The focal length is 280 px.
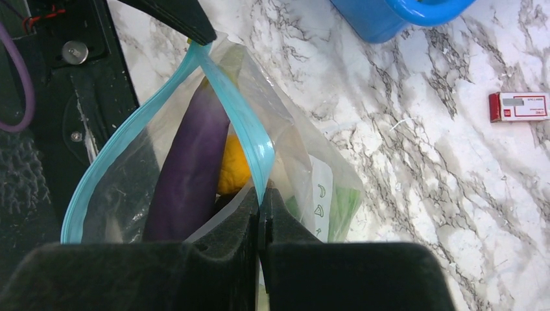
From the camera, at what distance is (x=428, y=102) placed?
36.4 centimetres

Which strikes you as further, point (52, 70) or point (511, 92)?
point (511, 92)

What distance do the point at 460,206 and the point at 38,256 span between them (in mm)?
424

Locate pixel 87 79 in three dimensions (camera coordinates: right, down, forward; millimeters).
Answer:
(-229, -94, 336)

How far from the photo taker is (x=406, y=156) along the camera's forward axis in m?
0.359

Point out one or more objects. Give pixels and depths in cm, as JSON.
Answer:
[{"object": "zipper", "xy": [250, 129], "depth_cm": 12.5}]

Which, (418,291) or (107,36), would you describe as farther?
(107,36)

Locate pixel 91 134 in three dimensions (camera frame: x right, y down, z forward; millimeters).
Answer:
(-221, -28, 332)

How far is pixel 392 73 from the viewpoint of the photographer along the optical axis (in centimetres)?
36.3

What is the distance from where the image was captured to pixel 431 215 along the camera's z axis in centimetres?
35.6

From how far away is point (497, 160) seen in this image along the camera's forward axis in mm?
366

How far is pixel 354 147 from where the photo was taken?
0.355 m

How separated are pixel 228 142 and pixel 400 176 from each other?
245mm

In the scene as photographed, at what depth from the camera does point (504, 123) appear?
370 millimetres

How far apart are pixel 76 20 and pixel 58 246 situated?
412 millimetres

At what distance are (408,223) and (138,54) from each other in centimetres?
39.8

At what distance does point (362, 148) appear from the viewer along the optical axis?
1.166 ft

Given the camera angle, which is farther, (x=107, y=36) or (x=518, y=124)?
(x=518, y=124)
